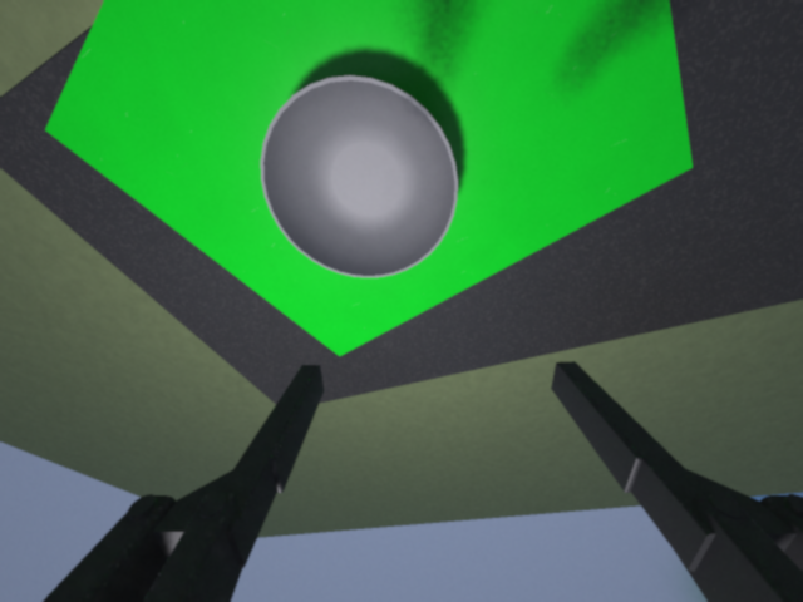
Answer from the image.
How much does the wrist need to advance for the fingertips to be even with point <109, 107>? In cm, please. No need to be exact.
25cm.
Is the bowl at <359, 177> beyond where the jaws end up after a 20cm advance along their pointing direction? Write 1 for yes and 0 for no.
1
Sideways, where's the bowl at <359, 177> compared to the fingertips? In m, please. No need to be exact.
0.07m to the left.
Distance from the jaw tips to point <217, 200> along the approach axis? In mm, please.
275mm.
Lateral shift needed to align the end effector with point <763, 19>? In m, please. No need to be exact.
0.29m to the right.
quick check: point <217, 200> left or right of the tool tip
Left.
